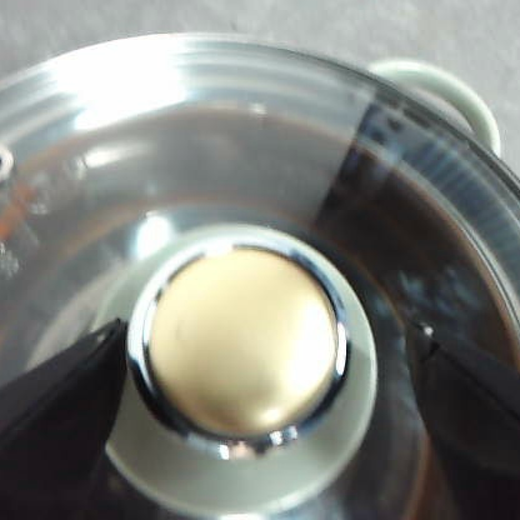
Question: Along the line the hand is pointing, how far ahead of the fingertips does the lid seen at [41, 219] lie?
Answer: 8.6 centimetres

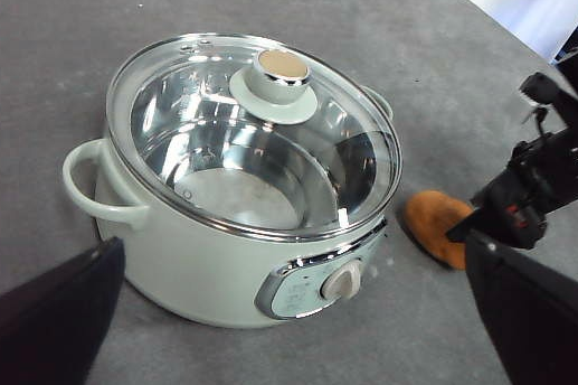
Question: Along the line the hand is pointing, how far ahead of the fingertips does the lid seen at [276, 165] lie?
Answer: 37.6 centimetres

